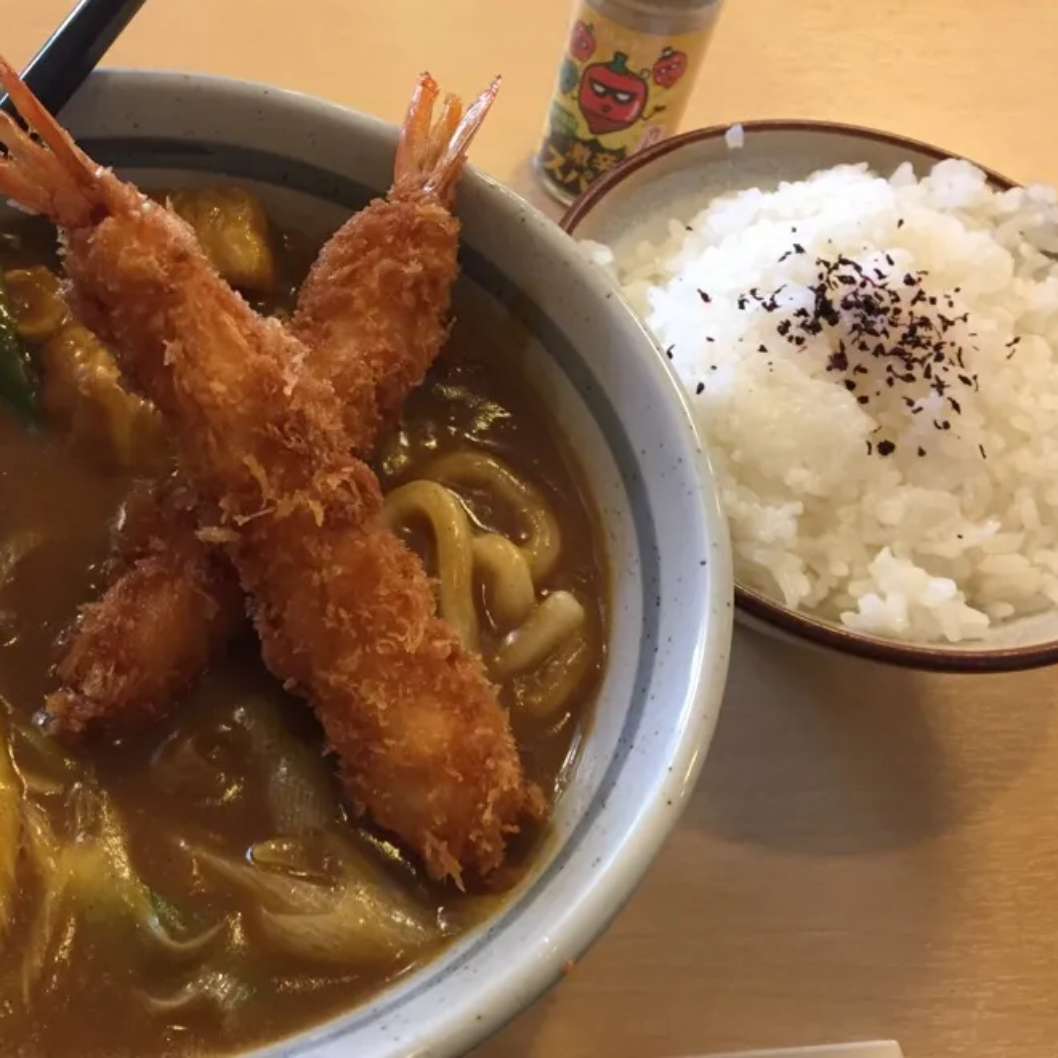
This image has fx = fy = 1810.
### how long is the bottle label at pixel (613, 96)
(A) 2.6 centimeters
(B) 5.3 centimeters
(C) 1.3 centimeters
B

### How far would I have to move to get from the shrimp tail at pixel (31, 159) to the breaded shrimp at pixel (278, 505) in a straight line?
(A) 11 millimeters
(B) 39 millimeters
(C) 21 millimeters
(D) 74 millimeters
D

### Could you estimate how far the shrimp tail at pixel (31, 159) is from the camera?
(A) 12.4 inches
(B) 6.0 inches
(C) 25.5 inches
A

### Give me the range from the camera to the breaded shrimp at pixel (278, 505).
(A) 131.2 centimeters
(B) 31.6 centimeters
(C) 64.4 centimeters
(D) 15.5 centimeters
B

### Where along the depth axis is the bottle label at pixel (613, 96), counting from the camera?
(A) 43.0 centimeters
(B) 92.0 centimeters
A

